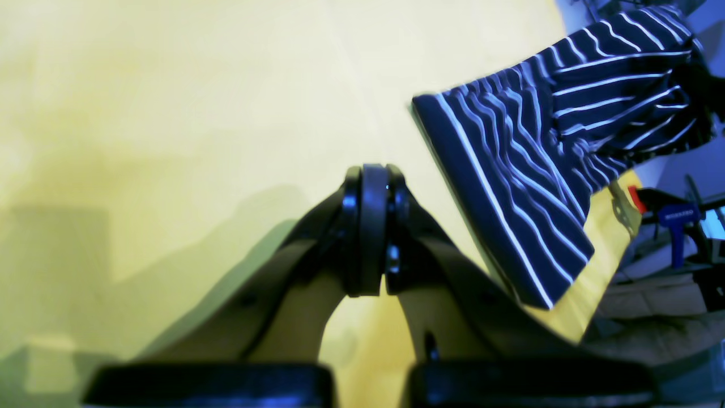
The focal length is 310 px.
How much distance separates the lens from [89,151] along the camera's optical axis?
0.357 ft

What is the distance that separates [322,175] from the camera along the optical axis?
0.528 feet

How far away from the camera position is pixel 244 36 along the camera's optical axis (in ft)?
0.510

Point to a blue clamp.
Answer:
(676, 219)

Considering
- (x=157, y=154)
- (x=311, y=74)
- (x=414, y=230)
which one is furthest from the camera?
(x=311, y=74)

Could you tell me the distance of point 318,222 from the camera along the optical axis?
92 millimetres

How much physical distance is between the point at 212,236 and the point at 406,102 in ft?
0.505

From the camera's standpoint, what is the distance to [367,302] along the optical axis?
15.8 centimetres

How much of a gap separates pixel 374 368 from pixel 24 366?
0.415ft

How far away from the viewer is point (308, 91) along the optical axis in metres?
0.170

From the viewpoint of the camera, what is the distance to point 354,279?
0.335 ft

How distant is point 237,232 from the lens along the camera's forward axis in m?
0.130

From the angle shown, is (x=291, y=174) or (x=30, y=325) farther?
(x=291, y=174)

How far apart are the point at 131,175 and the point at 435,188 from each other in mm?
169

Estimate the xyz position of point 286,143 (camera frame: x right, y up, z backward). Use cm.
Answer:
(-4.1, 3.2, -15.3)

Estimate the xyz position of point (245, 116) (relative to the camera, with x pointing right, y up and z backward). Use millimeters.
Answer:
(-58, 43, -145)

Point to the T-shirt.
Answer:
[527,170]

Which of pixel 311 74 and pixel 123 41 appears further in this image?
pixel 311 74

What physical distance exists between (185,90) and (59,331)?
9.8 centimetres
